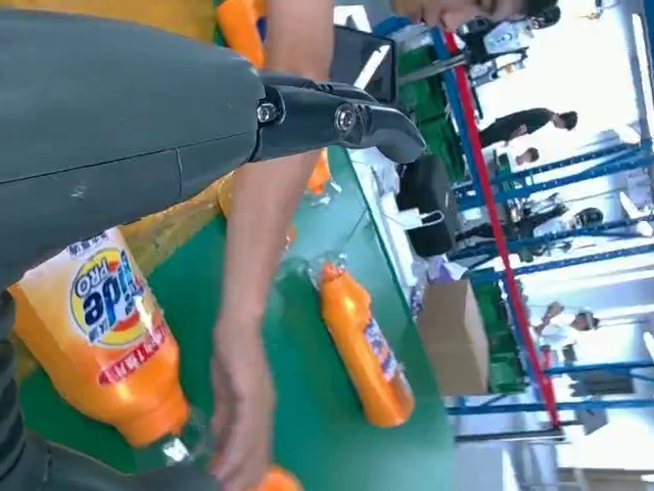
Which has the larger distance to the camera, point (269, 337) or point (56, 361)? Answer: point (269, 337)
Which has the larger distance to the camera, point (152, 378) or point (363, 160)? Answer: point (363, 160)
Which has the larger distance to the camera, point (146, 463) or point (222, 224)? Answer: point (222, 224)
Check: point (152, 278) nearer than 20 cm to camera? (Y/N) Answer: N
